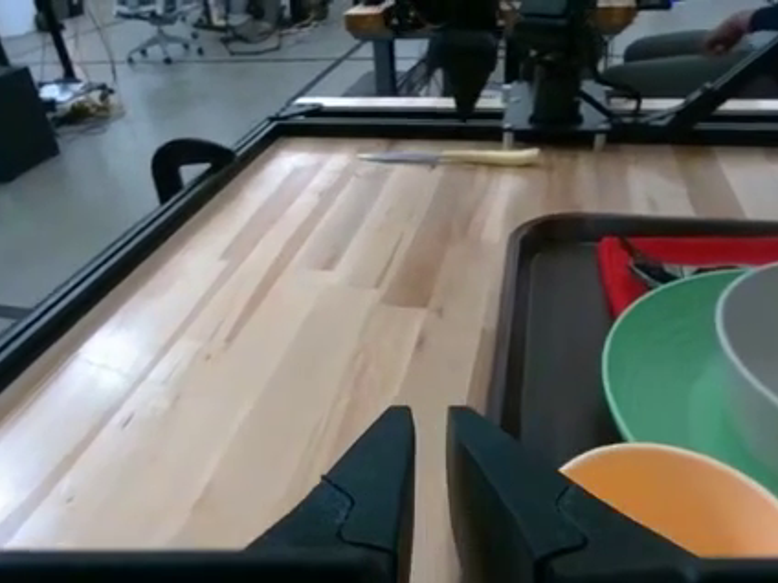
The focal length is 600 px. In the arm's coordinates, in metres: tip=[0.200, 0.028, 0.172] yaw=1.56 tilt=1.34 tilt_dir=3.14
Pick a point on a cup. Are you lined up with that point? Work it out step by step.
Cup: at (668, 486)
Where the gripper would land if lowered straight down: below the picture
Offset right in the picture: about 0.093 m
Offset up in the picture: about 0.076 m
Picture right, in the arm's axes = (cos(yaw), sin(yaw)) = (cos(1.56), sin(1.56)) = (0.011, 1.000)
Picture up, in the arm's axes = (-sin(yaw), cos(yaw)) = (-1.000, 0.011)
Move = offset right * picture right + offset up * picture up = 0.093 * (0.011, 1.000) + 0.076 * (-1.000, 0.011) = (-0.075, 0.094) m
Goal = tip + move = (0.200, 0.028) + (-0.075, 0.094) = (0.125, 0.122) m
Length of the move = sqrt((-0.075)^2 + 0.094^2) = 0.120 m
Lined up (within 0.02 m)? 0.120 >= 0.02, so no
